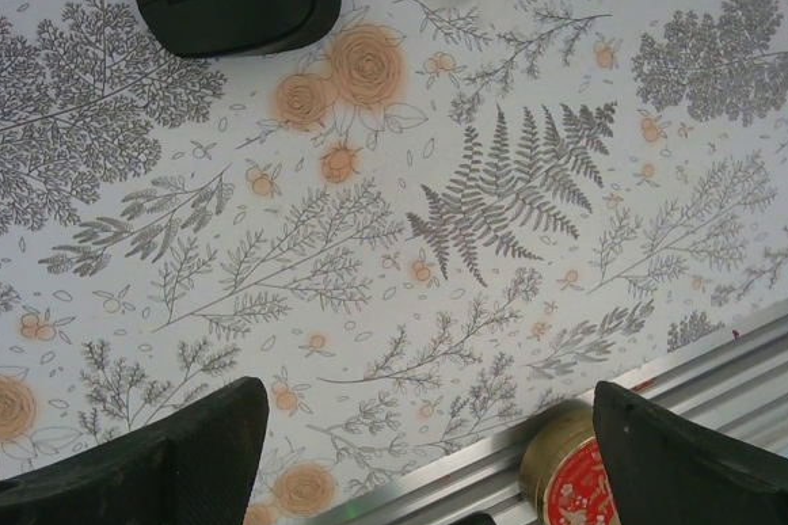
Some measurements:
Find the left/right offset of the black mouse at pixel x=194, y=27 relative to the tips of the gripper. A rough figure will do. 115 millimeters to the left
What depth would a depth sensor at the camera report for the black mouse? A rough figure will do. 256 millimeters
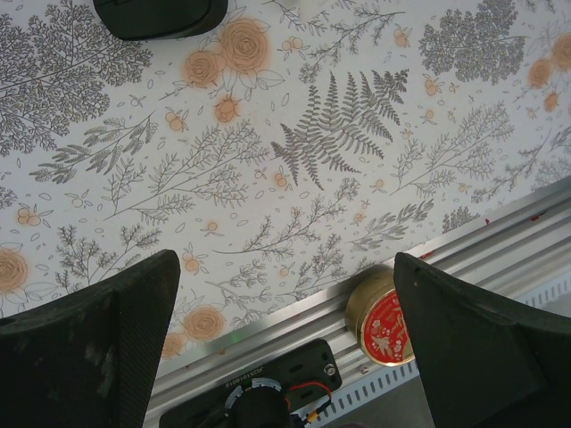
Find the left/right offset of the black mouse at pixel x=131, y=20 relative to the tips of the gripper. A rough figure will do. 115 millimeters to the left
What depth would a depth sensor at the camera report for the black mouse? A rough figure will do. 257 millimeters
